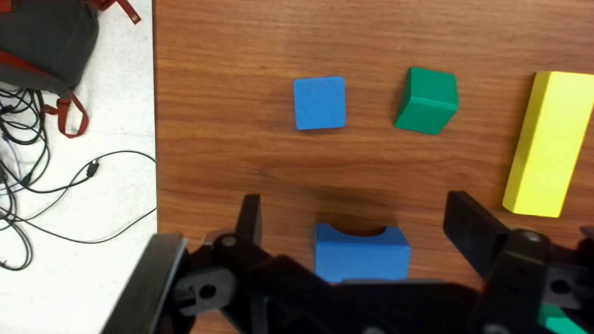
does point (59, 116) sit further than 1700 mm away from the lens No
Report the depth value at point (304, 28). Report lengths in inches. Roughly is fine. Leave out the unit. 9
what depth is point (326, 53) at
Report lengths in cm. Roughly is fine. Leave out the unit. 22
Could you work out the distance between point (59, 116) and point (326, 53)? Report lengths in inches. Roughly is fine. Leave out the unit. 43
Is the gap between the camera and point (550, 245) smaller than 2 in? No
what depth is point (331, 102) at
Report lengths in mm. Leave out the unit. 197
